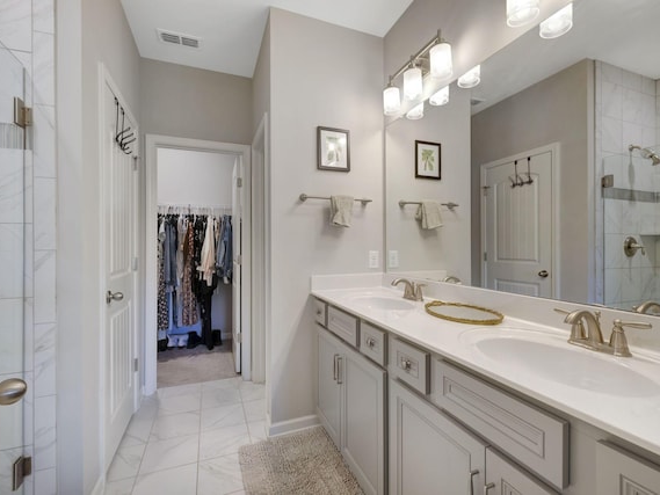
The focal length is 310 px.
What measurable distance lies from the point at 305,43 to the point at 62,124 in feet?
4.82

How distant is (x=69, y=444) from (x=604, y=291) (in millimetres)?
2145

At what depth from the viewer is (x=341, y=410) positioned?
1.64 metres

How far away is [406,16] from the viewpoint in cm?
198

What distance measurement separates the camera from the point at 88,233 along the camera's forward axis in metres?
1.37

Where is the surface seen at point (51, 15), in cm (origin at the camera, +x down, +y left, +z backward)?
(-93, 111, -121)

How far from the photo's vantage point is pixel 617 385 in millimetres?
823

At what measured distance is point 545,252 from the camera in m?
1.23

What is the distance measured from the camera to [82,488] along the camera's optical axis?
1.30m

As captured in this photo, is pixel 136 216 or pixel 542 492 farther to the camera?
pixel 136 216

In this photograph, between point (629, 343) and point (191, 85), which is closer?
point (629, 343)

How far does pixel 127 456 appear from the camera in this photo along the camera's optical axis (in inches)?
69.0

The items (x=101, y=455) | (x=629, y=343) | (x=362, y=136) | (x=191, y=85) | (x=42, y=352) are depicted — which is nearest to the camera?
(x=629, y=343)

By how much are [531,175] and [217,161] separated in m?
3.54

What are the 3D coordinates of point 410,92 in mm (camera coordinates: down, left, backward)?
(-937, -481, -1862)

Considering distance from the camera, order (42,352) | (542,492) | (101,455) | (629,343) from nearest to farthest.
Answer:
(542,492), (629,343), (42,352), (101,455)

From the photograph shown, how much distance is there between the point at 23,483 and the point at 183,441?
2.62ft

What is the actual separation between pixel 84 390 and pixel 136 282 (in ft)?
3.49

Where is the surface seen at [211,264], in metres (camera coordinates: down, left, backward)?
(0.20, 1.34, -3.48)

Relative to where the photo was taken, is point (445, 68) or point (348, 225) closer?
point (445, 68)

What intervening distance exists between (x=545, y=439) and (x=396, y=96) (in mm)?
1926

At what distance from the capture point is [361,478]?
145 centimetres

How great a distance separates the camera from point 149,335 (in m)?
2.45
